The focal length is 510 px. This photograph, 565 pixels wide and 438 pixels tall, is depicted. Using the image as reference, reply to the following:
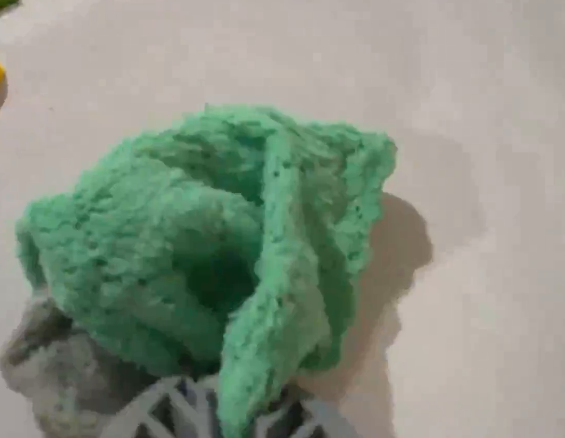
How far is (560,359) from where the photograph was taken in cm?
15.4

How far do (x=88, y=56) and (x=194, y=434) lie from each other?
140 mm

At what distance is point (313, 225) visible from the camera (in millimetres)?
116

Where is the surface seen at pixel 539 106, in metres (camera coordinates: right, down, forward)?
(0.115, -0.051, 0.225)

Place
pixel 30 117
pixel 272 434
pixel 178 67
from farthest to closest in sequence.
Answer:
pixel 178 67
pixel 30 117
pixel 272 434

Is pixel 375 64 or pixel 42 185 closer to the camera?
pixel 42 185

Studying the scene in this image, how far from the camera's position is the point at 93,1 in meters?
0.19

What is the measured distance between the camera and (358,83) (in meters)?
0.20

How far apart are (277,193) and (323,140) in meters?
0.03

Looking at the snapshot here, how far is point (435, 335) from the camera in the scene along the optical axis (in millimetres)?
147

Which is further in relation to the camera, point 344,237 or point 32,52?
point 32,52

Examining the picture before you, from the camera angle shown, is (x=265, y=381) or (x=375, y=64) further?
(x=375, y=64)

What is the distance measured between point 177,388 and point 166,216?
3.4 cm

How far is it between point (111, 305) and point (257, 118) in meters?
0.06

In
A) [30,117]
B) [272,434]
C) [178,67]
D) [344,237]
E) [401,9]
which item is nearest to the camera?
[272,434]

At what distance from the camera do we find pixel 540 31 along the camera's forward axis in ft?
0.87

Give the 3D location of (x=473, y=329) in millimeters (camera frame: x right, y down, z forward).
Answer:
(58, 33, 151)

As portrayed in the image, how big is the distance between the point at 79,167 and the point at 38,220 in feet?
0.16

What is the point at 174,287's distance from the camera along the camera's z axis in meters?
0.10

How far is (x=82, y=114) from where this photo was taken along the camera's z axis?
156 millimetres

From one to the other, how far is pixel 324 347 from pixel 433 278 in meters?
0.06

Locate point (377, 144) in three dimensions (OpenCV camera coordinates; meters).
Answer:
(0.026, -0.021, 0.140)

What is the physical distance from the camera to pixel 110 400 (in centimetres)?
10.5
